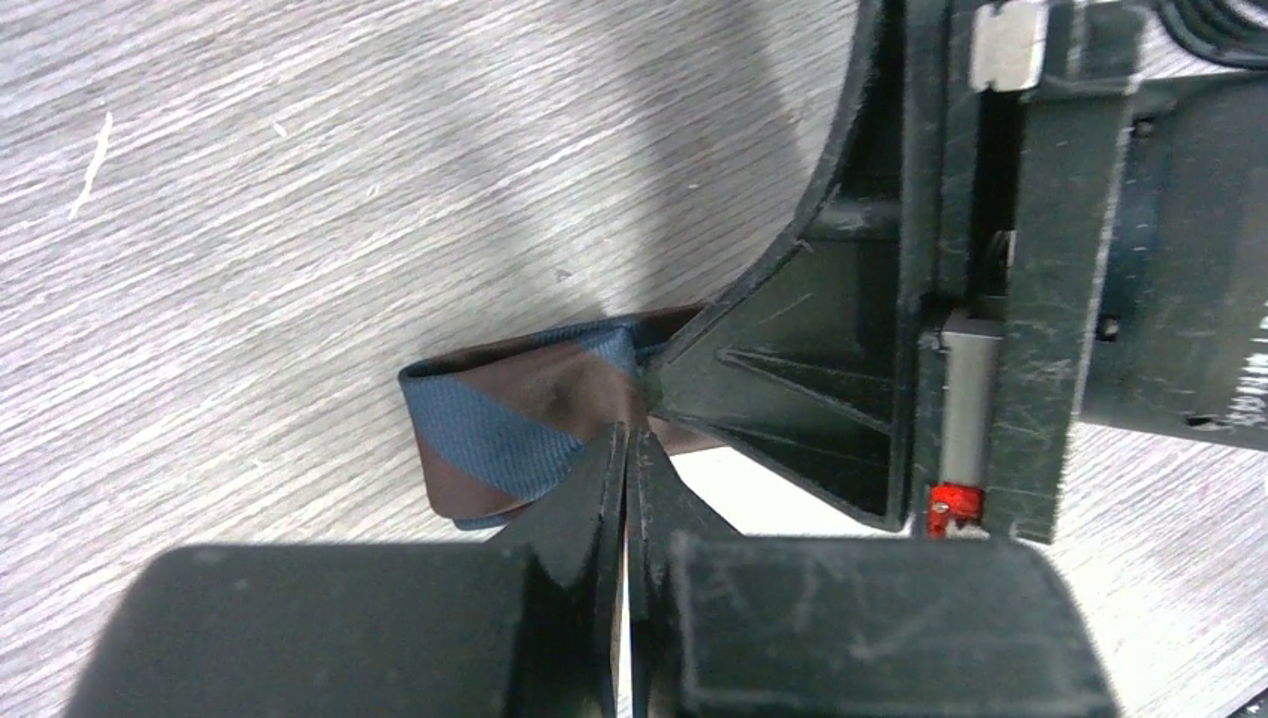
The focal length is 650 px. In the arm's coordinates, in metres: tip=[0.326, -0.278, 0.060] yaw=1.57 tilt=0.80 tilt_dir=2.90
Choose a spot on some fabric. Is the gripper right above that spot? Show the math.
Fabric: at (513, 400)
Going straight down, the gripper lands at: (586, 408)
Offset right in the image ≈ -0.023 m
Offset up in the image ≈ 0.008 m
Image right, in the arm's axes = (cos(yaw), sin(yaw)) = (cos(1.57), sin(1.57)) = (0.001, 1.000)
Image up, in the arm's axes = (-sin(yaw), cos(yaw)) = (-1.000, 0.001)
Move = offset right × image right + offset up × image up = -0.023 × (0.001, 1.000) + 0.008 × (-1.000, 0.001) = (-0.008, -0.023) m
Target = tip + move = (0.326, -0.278) + (-0.008, -0.023) = (0.318, -0.301) m
Distance to move = √((-0.008)² + (-0.023)²) = 0.024 m
Lined up (within 0.02 m)? 0.024 ≥ 0.02, so no
